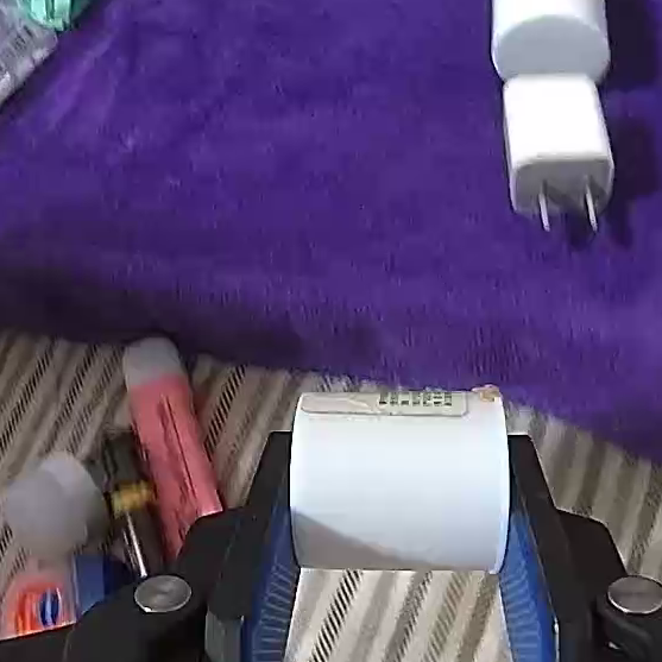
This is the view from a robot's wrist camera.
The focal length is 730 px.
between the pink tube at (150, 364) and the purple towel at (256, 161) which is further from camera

The purple towel

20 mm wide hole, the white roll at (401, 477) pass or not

No

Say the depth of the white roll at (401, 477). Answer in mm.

99 mm

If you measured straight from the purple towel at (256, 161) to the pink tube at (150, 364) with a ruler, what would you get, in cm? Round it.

7 cm

